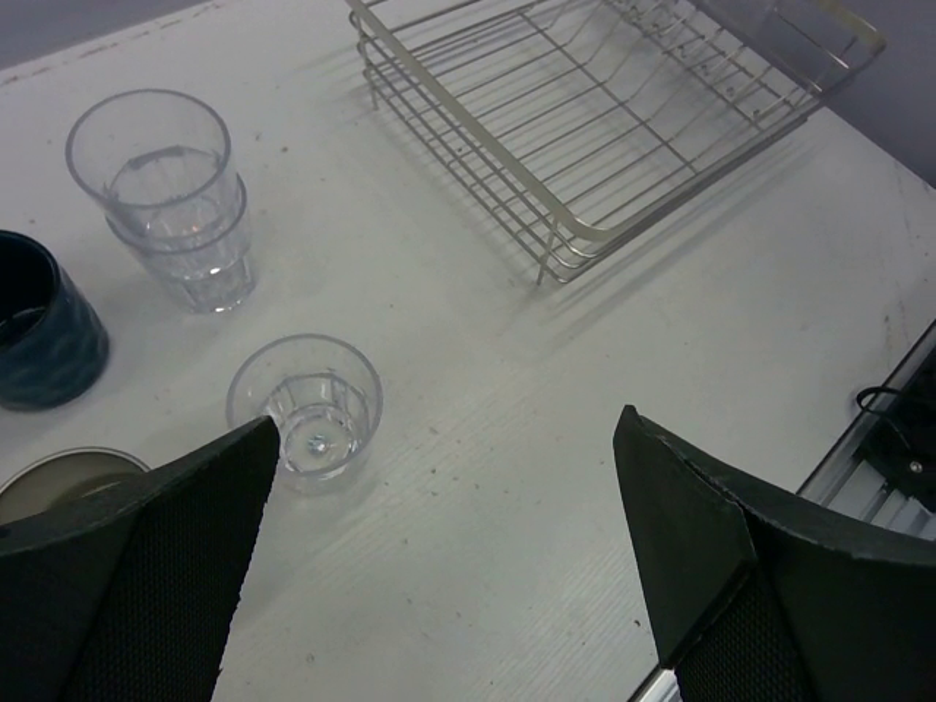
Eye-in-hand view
Quick check: width of the cup @ (148, 152)?
Answer:
0.082m.
Longest visible extent of the cup @ (148, 152)?
Answer:
0.151m.
hey which is further back, the navy mug or the rack
Answer:
The rack.
